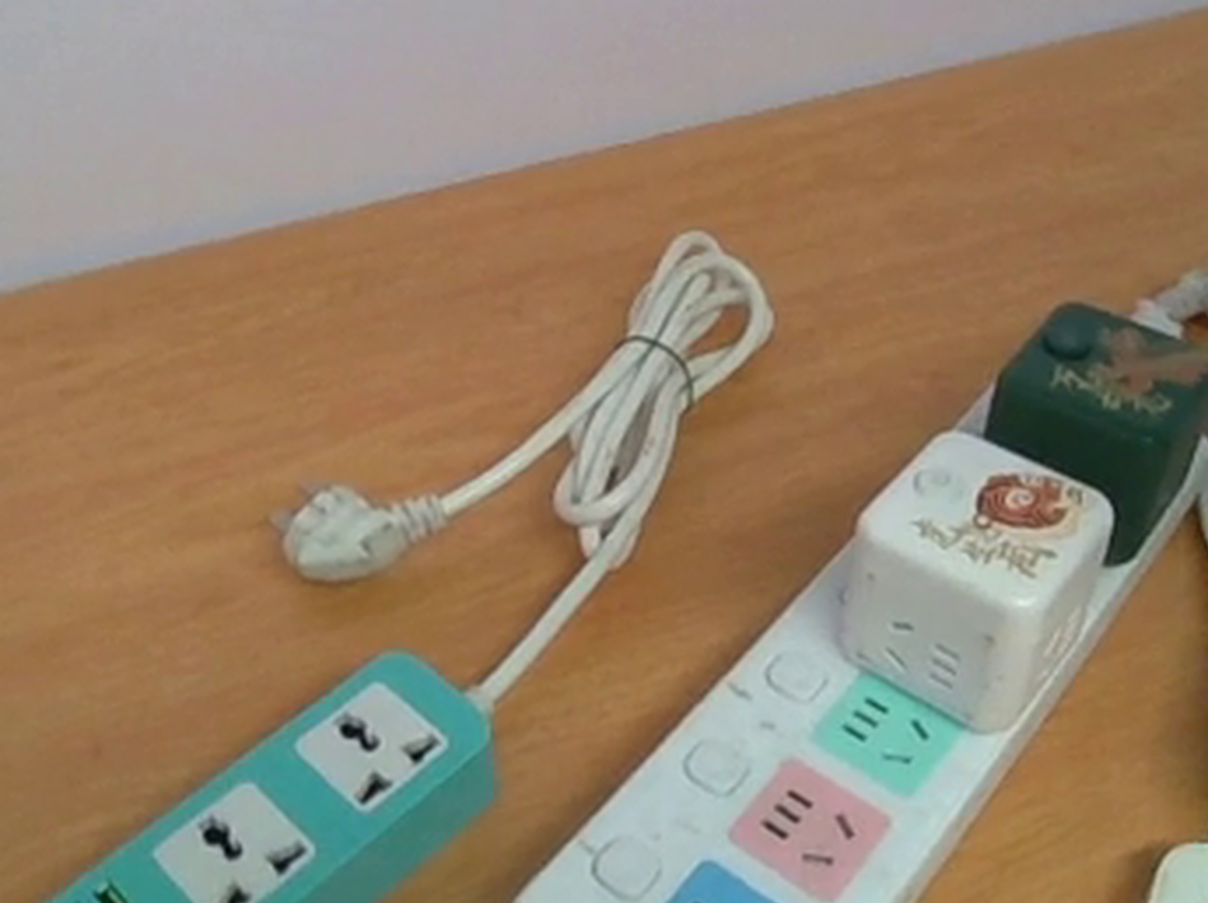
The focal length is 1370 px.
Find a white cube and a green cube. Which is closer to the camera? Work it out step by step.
White cube: at (989, 565), depth ~ 36.8 cm
Green cube: at (1101, 397), depth ~ 41.8 cm
Comparison: 36.8 < 41.8
Answer: white cube
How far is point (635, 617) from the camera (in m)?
0.473
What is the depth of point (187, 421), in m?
0.558
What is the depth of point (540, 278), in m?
0.623
